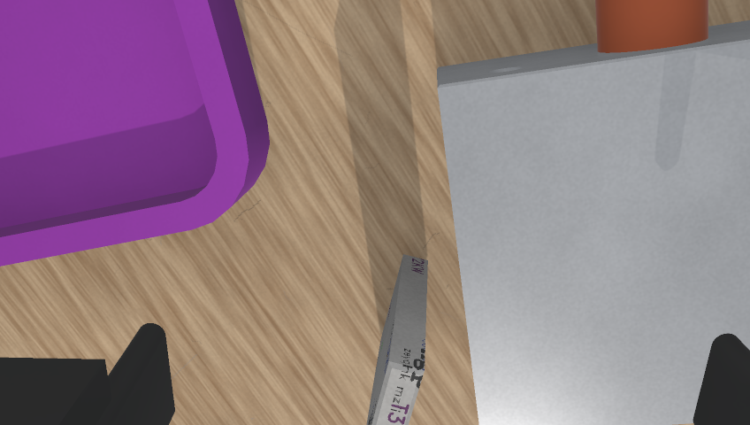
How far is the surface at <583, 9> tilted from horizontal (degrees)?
0°

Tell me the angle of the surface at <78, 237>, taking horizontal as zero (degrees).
0°

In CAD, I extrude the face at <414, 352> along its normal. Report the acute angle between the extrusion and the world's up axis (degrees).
90°

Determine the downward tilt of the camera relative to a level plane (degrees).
71°

